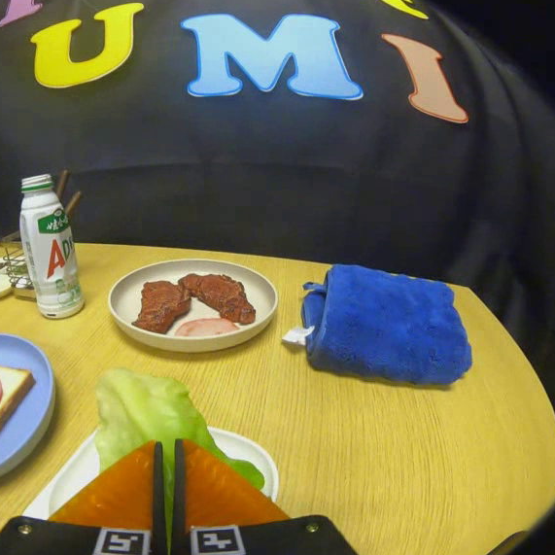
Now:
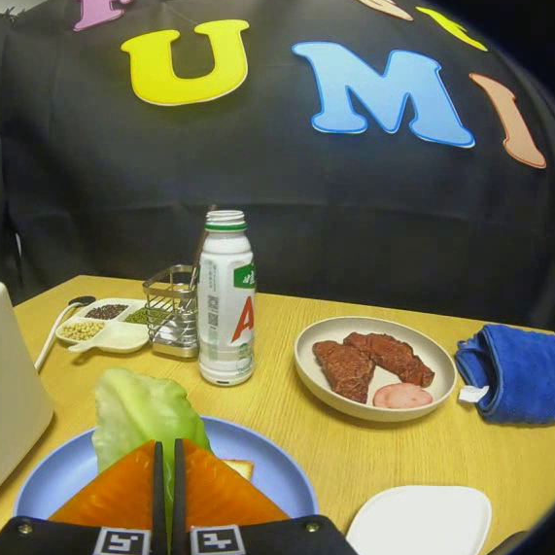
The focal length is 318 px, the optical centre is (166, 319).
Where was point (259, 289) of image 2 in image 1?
[139, 245]
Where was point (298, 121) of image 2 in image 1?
[177, 89]
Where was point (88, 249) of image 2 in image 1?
[0, 218]
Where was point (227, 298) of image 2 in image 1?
[36, 242]
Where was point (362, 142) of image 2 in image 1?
[237, 102]
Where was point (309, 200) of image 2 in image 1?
[180, 160]
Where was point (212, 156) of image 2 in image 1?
[94, 128]
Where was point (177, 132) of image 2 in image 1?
[67, 110]
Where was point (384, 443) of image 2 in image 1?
[173, 370]
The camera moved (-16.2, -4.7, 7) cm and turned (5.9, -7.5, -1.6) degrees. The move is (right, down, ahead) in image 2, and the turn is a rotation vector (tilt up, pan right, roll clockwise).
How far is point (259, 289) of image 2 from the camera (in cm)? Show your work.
Match in image 1: (139, 245)
Lens distortion: too large to triangulate
Depth by eye ~ 66.7 cm
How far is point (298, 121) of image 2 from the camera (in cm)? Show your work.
Match in image 1: (177, 89)
Lens distortion: too large to triangulate
Depth by eye ~ 46.8 cm
